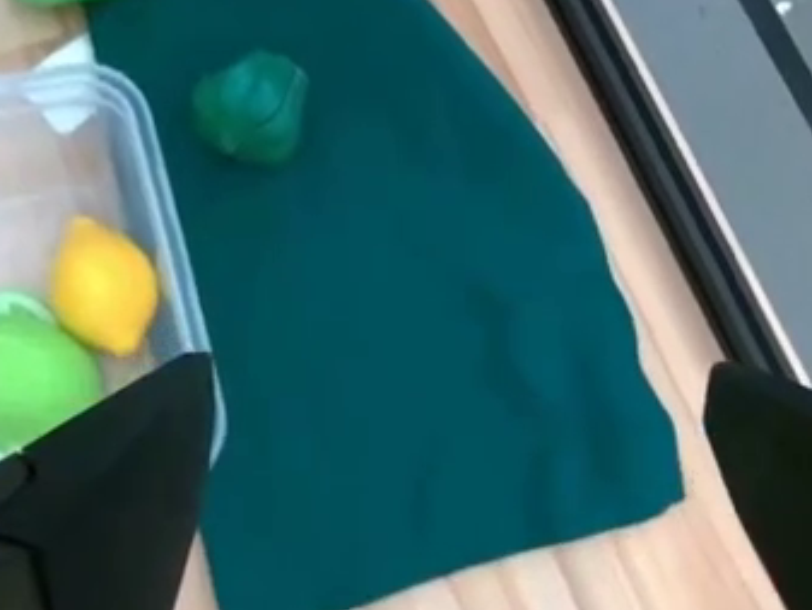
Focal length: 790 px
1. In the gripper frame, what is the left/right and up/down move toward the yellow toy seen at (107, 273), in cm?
It's 12.1cm to the left and 6.1cm down.
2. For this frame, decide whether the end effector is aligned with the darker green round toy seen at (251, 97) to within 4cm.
no
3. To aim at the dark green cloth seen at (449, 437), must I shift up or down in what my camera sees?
Shift down.
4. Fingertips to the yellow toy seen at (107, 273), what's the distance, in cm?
24.0cm in a straight line.
